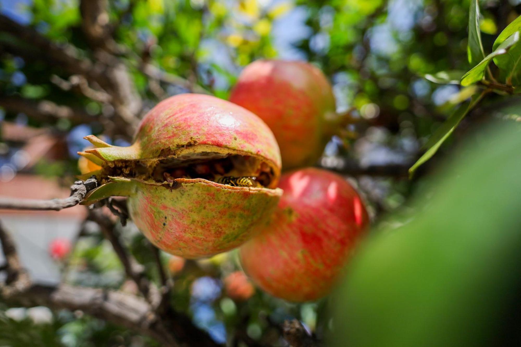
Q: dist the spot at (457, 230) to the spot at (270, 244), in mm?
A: Approximately 158 millimetres.
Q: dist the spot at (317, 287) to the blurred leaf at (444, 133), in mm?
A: Approximately 112 millimetres.
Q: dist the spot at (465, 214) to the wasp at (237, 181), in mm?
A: Approximately 120 millimetres.
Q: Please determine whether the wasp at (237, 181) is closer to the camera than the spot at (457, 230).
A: No.
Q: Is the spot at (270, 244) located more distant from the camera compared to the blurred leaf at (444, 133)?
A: Yes.
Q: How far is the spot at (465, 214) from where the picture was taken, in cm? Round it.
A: Approximately 11 centimetres.
